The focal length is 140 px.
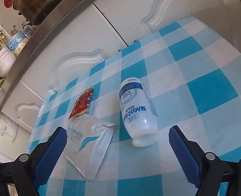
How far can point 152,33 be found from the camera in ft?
1.093

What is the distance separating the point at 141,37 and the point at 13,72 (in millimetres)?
466

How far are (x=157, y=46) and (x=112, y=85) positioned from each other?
5.21 inches

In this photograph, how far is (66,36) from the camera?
1.141 ft

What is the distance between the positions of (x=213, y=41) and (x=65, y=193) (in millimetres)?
360

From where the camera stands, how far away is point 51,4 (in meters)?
0.408

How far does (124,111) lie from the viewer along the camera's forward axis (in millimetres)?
166

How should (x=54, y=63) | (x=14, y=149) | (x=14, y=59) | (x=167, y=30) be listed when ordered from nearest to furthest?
1. (x=167, y=30)
2. (x=54, y=63)
3. (x=14, y=59)
4. (x=14, y=149)

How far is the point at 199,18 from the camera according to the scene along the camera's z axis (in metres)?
0.297

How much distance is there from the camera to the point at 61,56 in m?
0.394

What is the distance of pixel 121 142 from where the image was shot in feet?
0.621

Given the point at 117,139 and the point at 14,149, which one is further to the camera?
the point at 14,149

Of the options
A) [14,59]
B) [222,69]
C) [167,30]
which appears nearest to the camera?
[222,69]

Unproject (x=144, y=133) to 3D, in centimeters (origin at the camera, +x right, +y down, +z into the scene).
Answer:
(2.5, 3.7, 14.2)

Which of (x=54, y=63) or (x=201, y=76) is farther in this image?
(x=54, y=63)

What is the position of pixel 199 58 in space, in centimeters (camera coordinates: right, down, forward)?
(12.7, -6.1, 19.2)

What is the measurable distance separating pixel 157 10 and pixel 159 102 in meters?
0.253

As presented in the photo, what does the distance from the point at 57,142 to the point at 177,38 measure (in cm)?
28.0

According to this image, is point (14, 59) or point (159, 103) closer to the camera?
point (159, 103)

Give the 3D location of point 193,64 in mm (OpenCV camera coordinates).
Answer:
(115, -51, 193)

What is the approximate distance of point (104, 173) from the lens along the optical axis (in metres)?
0.172

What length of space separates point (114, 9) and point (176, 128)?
318mm

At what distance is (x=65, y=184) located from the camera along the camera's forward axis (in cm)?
19.3
